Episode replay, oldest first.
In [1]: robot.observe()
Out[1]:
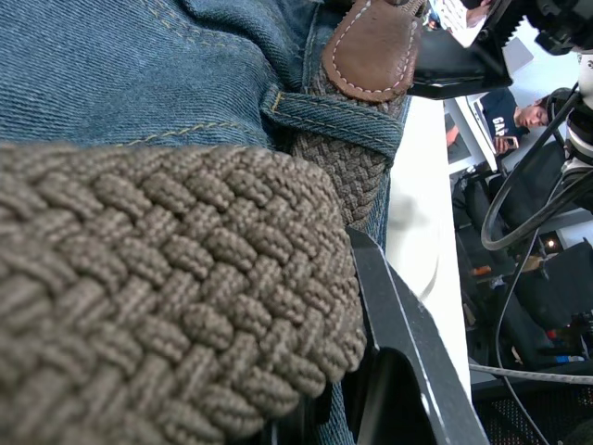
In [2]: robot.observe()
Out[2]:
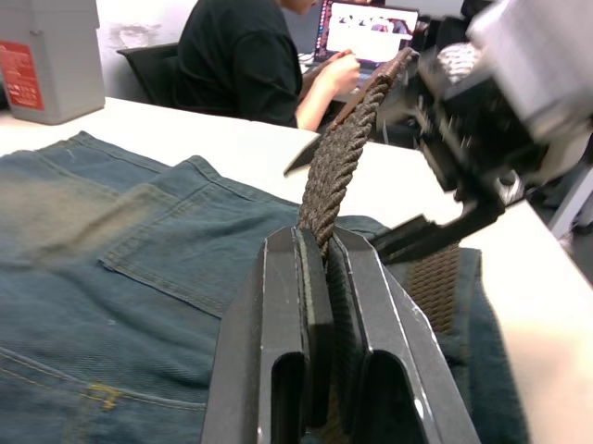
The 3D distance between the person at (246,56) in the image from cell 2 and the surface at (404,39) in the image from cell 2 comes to 92.9 centimetres.
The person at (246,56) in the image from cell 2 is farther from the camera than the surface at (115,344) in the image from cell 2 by 56.1 centimetres.
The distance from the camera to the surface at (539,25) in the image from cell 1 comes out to 15.5 centimetres.
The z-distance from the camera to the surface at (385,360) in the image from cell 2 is 5.8 centimetres.
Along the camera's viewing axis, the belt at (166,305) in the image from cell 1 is 4.9 centimetres out.
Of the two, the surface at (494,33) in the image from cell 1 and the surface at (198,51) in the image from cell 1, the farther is the surface at (494,33) in the image from cell 1.
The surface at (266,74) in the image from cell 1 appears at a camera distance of 11.8 centimetres.
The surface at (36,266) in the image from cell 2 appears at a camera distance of 25.8 centimetres.
